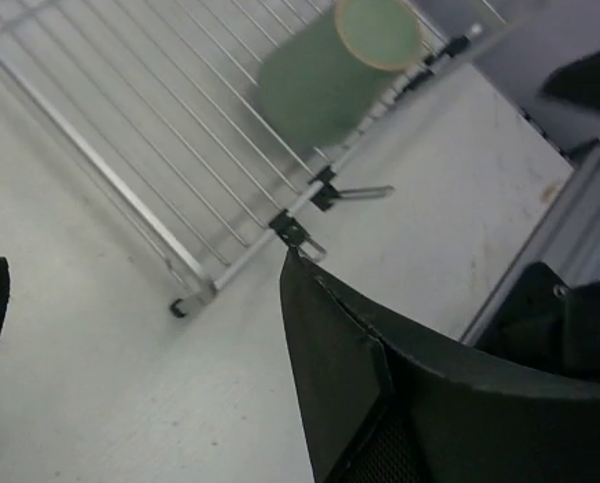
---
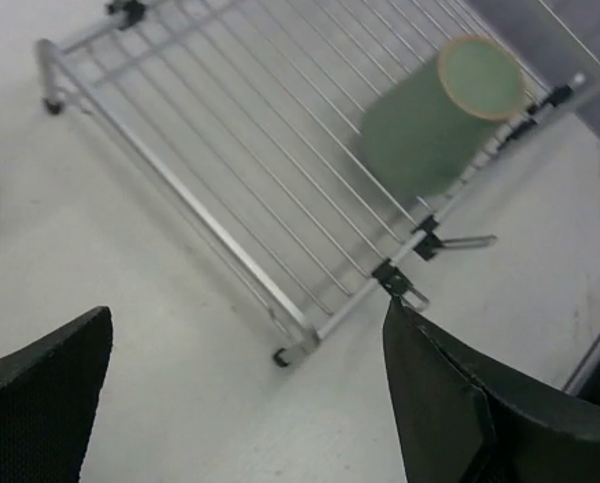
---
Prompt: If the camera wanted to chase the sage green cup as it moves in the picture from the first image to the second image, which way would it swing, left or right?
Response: right

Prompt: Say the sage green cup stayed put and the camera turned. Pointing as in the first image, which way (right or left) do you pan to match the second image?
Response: left

